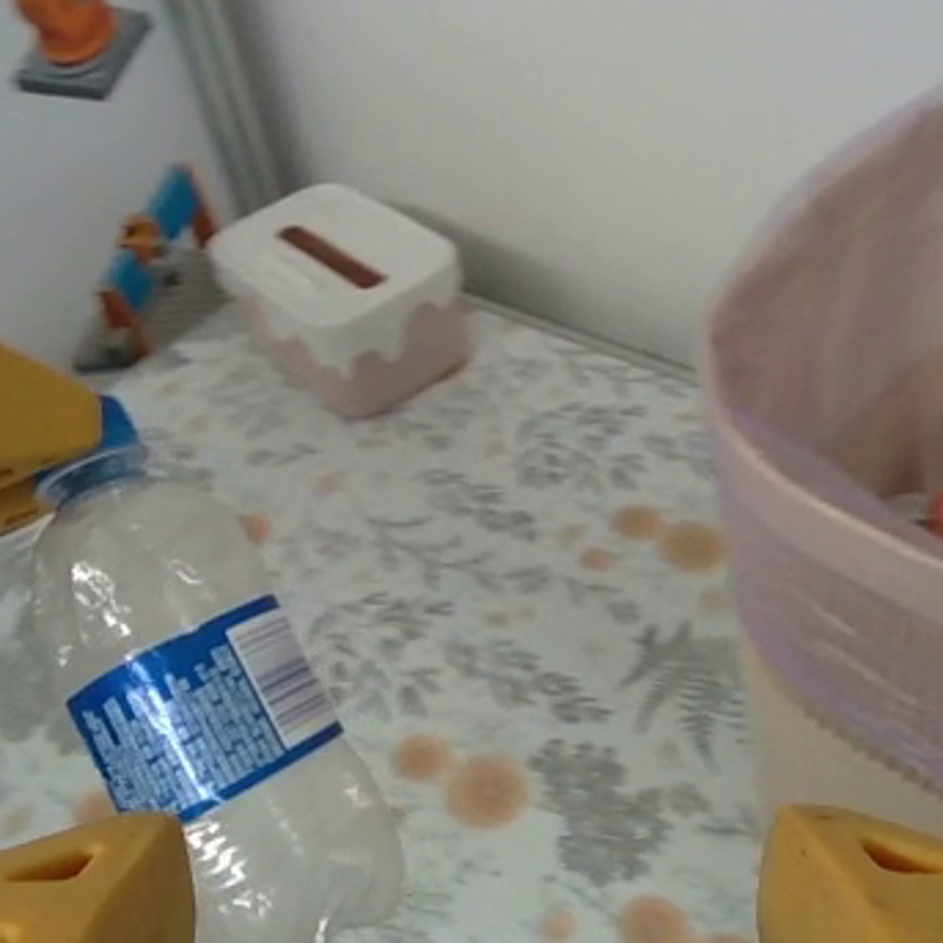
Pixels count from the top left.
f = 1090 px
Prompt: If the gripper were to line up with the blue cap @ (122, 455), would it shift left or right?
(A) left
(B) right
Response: A

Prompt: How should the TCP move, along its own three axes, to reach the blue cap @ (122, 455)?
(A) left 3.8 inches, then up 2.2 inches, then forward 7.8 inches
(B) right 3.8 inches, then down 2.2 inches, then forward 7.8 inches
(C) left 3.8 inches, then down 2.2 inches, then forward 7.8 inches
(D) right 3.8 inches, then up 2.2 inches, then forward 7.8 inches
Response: C

